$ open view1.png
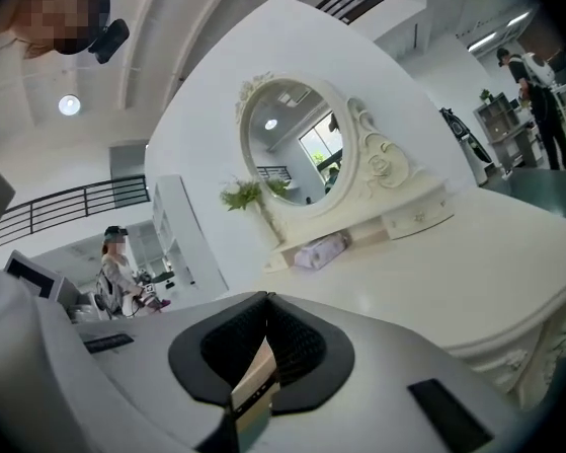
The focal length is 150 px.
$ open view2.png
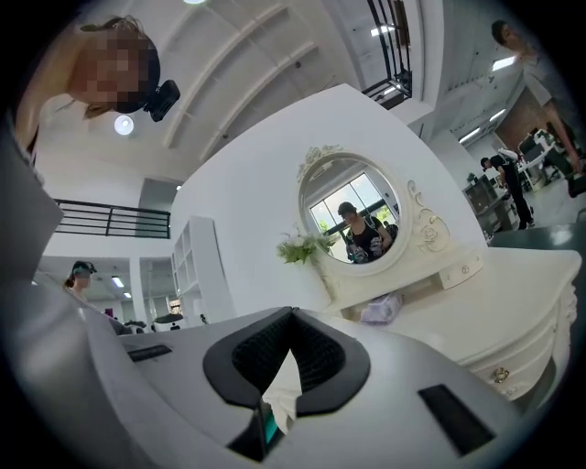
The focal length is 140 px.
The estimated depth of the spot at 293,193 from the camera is 77 cm.
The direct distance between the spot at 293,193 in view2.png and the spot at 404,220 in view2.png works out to 56 cm.
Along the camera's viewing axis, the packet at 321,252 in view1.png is 45 cm out.
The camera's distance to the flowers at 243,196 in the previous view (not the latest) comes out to 61 cm.
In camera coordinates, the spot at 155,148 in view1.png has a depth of 174 cm.
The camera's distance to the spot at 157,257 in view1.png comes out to 283 cm.
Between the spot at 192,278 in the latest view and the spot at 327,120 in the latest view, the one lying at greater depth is the spot at 192,278 in the latest view.
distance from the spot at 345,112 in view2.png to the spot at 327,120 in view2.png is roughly 12 cm
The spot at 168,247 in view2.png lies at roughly 254 cm from the camera.
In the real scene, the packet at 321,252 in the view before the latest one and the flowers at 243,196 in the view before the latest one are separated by 38 cm, point to point.
